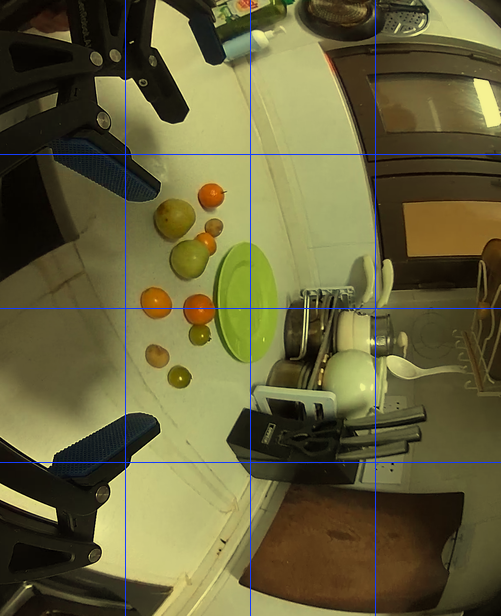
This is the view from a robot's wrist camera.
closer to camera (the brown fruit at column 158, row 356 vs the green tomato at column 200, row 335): brown fruit
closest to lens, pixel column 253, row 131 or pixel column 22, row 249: pixel column 22, row 249
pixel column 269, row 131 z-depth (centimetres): 56.3
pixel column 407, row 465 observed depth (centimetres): 40.8
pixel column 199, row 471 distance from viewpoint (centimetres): 35.0
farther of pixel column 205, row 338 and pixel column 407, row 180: pixel column 407, row 180
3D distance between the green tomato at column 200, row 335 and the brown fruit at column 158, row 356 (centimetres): 7.8
